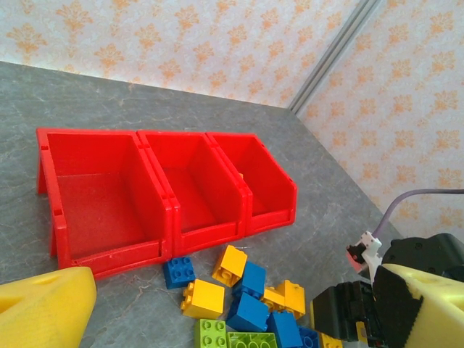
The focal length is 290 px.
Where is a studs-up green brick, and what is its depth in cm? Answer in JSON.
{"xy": [210, 331], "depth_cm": 31.5}
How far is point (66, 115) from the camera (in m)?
0.47
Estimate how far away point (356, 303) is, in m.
0.33
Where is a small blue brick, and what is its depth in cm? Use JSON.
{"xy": [179, 273], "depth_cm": 34.7}
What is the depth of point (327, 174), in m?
0.76
